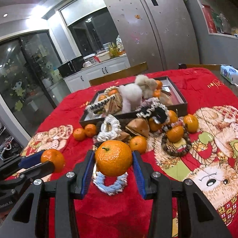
Estimate the distance from the camera to the surface at x=17, y=110. In inches, please. No need to be exact. Answer in a sentence. Answer: In camera coordinates, the surface at x=17, y=110 has a depth of 44 inches.
How far away does the stemmed mandarin seen at x=113, y=157 sit from the point where this was shot in inches? No need to be exact. Answer in a sentence. Answer: From the viewpoint of this photo, the stemmed mandarin seen at x=113, y=157 is 4 inches away.
Give me the range from the camera to the surface at x=141, y=130. In inches, please. No need to be exact. Answer in a sentence. Answer: The surface at x=141, y=130 sits 10 inches from the camera.
Which sits in front relative to the camera, the surface at x=127, y=177 or the surface at x=65, y=45? Answer in a sentence. Answer: In the depth comparison of the surface at x=127, y=177 and the surface at x=65, y=45, the closer one is the surface at x=127, y=177.
Which is the more faraway one, the surface at x=155, y=196 or the surface at x=136, y=110? Answer in a sentence. Answer: Of the surface at x=155, y=196 and the surface at x=136, y=110, the one farther from the camera is the surface at x=136, y=110.
Estimate depth: the surface at x=44, y=142. In inches, please. No need to be exact. Answer in a sentence. Answer: The surface at x=44, y=142 appears at a camera distance of 15 inches.
What's the straight distance from the stemmed mandarin seen at x=113, y=157 over to the surface at x=155, y=196 in inches? No need to be exact. Answer in a sentence. Answer: Taking depth into account, the stemmed mandarin seen at x=113, y=157 and the surface at x=155, y=196 are 2 inches apart.
